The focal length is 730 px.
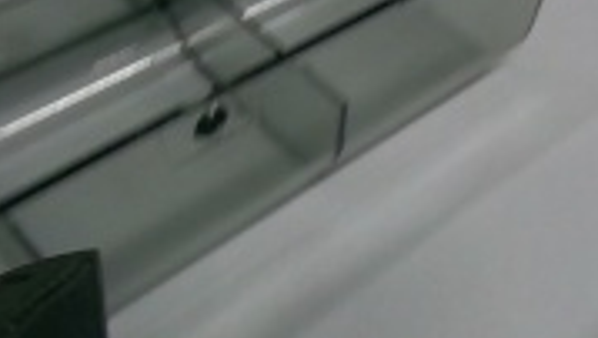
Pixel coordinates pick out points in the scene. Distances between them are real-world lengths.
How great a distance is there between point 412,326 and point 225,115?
56 mm

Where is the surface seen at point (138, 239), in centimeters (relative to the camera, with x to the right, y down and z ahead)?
(-2.6, 1.2, 12.2)

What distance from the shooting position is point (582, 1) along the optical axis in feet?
0.671

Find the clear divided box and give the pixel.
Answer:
[78, 41]

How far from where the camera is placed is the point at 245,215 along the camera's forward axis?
0.472 ft

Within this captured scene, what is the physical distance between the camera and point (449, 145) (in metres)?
0.168

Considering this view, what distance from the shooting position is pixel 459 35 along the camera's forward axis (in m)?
0.151

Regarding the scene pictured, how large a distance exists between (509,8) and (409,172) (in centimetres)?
4.1

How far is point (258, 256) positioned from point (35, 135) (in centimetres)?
5.5

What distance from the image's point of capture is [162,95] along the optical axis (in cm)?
16.9

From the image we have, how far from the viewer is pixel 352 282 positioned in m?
0.144

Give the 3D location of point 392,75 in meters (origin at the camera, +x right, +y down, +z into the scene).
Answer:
(0.019, -0.018, 0.144)

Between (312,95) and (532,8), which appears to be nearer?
(312,95)

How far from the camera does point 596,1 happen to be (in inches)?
8.06

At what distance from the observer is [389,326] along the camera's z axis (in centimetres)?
13.7

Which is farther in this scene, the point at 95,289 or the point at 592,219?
the point at 592,219

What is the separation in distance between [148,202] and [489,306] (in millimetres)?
70

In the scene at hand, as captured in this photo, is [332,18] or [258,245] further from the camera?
[332,18]
